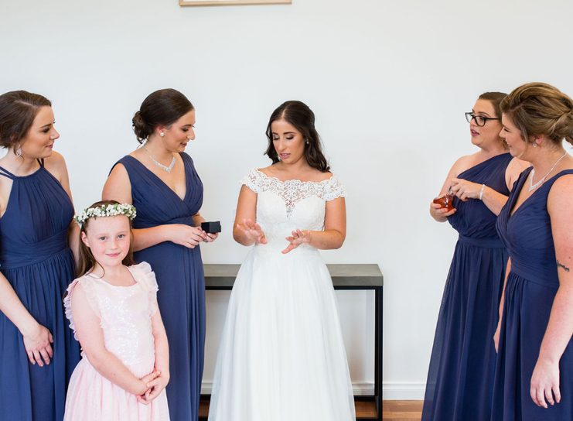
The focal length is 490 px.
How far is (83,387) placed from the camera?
196 centimetres

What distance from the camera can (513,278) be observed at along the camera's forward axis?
74.7 inches

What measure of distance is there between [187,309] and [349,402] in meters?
0.95

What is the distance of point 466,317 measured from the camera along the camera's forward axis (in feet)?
7.98

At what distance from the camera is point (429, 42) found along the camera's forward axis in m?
3.21

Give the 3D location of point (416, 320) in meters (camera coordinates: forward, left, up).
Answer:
(3.43, -0.91, -0.77)

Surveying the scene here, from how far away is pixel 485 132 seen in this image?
95.8 inches

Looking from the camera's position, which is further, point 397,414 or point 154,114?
point 397,414

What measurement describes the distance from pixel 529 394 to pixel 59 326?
74.3 inches

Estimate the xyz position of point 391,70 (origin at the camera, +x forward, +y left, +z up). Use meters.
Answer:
(3.24, -0.69, 0.93)

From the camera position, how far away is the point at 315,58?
3.24m

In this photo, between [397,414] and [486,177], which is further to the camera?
[397,414]

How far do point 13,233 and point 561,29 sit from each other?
338 centimetres

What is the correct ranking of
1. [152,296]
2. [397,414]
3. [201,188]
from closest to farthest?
1. [152,296]
2. [201,188]
3. [397,414]

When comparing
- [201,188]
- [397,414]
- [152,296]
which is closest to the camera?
[152,296]

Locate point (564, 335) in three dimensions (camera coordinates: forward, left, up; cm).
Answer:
(159, -90, -40)

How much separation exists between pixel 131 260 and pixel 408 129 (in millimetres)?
2024

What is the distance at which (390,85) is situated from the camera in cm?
325

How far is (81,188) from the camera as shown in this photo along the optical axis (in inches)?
133

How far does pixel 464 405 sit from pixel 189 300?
147 cm

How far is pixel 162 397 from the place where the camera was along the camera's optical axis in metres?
2.12

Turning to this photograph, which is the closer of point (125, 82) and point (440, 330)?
point (440, 330)

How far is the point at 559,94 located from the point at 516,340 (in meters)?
0.91
